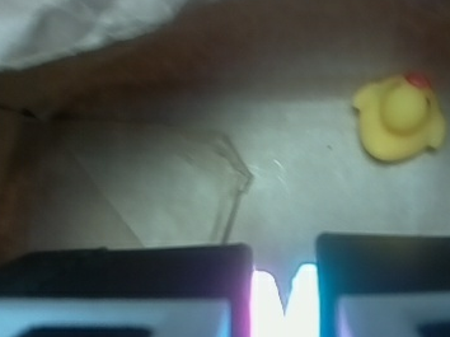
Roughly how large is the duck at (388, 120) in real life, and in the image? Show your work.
Actual span: about 3.3 cm
Opposite edges: (358, 131), (439, 104)
Span in pixels = sqrt((439 - 358)^2 + (131 - 104)^2) = 85 px
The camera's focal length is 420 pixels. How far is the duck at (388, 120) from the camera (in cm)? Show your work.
Depth = focal length * actual span / span in pixels = 420 * 3.3 / 85 = 16.3 cm
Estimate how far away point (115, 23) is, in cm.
8.6
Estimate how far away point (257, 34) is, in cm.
15.3
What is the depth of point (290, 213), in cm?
16.6
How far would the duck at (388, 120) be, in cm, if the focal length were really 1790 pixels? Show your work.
Depth = focal length * actual span / span in pixels = 1790 * 3.3 / 85 = 69.5 cm
